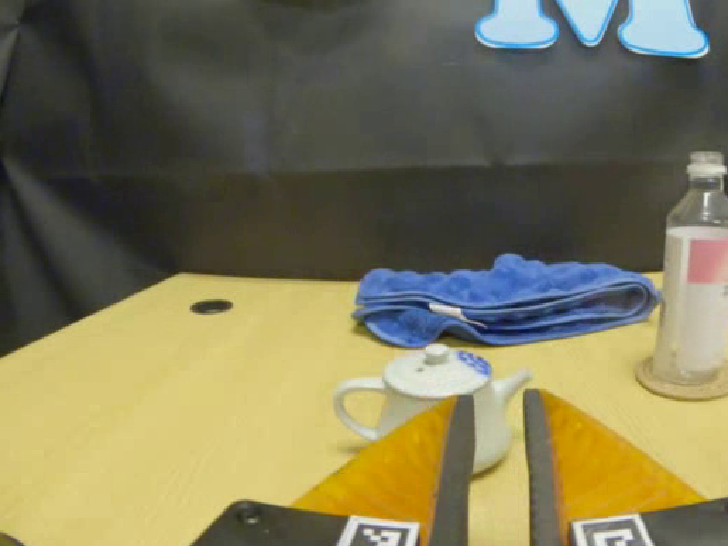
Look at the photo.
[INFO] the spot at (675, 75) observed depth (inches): 19
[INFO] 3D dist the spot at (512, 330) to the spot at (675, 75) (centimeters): 49
